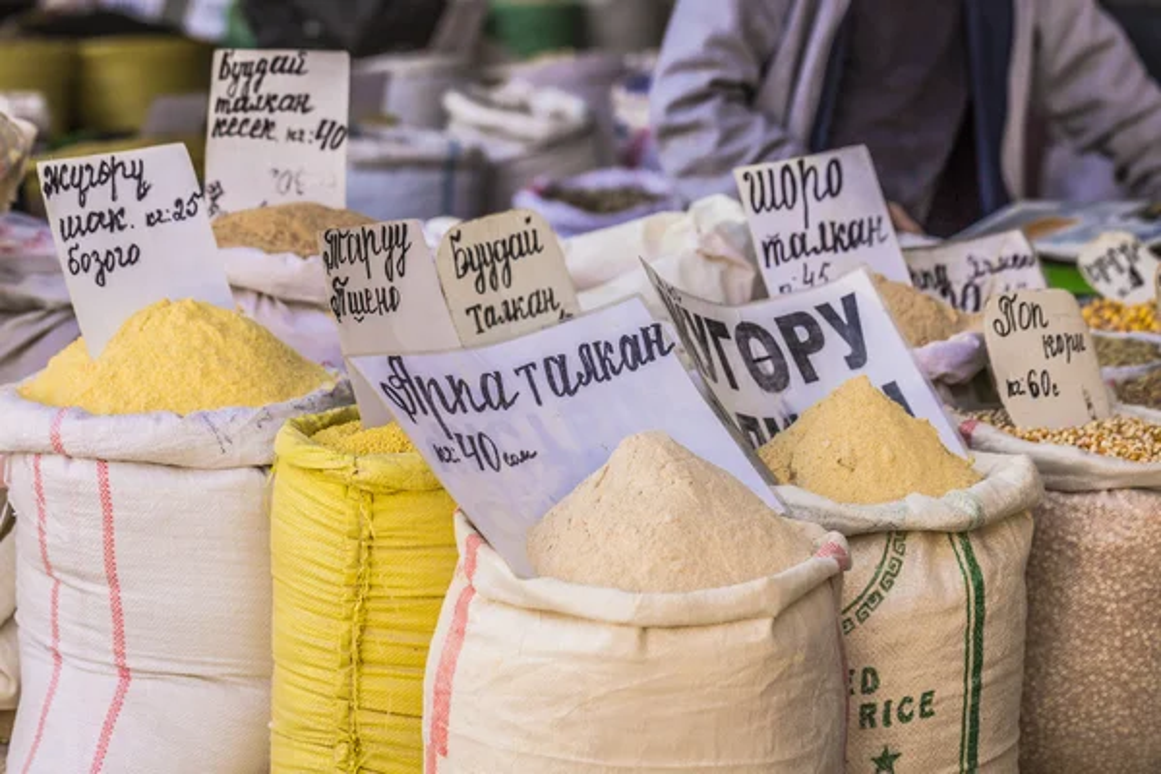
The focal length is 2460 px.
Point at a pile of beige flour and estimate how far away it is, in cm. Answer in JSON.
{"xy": [664, 525], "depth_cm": 245.4}
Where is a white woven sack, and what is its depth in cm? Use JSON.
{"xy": [668, 252], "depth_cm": 348.0}
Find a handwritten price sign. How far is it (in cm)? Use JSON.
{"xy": [277, 128], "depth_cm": 336.5}
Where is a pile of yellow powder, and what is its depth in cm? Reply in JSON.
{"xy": [178, 366], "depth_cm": 282.0}
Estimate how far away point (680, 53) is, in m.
4.393
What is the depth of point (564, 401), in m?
2.647
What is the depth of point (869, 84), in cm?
452.6
